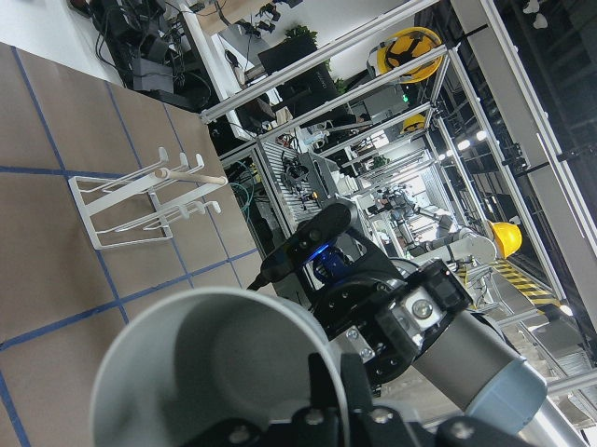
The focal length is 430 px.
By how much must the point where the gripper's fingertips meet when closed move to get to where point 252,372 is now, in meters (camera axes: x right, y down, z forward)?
(-0.037, 0.018, 0.059)

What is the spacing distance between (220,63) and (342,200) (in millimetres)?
2060

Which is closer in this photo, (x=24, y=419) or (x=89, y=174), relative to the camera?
(x=24, y=419)

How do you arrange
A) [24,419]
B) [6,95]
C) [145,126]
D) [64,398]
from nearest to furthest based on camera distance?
[24,419]
[64,398]
[6,95]
[145,126]

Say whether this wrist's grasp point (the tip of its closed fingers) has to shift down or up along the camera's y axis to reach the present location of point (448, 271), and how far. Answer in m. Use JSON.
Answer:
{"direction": "up", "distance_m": 0.032}

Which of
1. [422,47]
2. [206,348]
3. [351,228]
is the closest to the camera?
[206,348]

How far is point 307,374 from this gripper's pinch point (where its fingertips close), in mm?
65

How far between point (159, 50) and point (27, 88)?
57.2cm

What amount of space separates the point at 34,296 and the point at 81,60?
2.276 feet

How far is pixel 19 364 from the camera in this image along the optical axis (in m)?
0.524

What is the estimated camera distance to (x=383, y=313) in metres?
0.241

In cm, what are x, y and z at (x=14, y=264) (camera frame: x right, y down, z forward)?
(-38.1, 5.2, 57.3)

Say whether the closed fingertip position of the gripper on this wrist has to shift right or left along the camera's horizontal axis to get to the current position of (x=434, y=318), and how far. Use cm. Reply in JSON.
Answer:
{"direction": "right", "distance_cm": 5.8}

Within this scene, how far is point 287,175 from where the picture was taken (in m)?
2.180

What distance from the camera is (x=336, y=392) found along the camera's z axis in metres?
0.127

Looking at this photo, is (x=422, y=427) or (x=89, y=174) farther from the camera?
(x=89, y=174)

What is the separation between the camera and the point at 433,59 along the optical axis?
182.0 centimetres

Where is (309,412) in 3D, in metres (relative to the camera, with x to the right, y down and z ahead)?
(0.002, 0.049, 0.114)

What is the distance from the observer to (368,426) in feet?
0.356

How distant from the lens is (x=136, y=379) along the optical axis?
159 millimetres

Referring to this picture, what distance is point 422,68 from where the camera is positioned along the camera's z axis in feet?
6.447

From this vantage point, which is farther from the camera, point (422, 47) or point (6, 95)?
point (422, 47)

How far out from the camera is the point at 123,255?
31.03 inches

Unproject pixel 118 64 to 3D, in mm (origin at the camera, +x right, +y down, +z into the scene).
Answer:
(-501, -440, 1182)

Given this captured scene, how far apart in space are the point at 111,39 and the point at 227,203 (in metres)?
0.547

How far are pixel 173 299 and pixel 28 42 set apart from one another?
99.3 cm

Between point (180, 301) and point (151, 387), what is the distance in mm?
44
